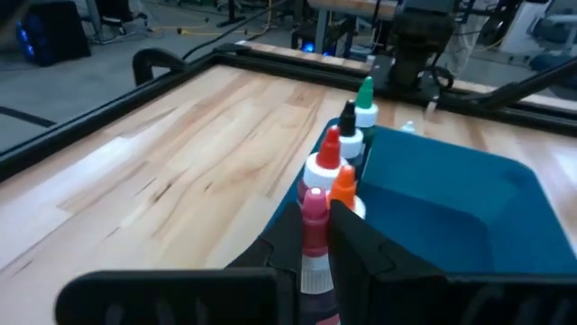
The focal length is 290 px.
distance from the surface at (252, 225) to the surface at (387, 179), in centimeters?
approx 15.1 cm

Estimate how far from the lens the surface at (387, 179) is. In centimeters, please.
Depth: 31.3 cm.

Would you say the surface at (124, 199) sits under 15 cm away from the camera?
No

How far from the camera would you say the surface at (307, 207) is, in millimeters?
It's roughly 97 mm from the lens.

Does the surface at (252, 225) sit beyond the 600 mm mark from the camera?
No

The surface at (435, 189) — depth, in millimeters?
The depth is 299 mm.

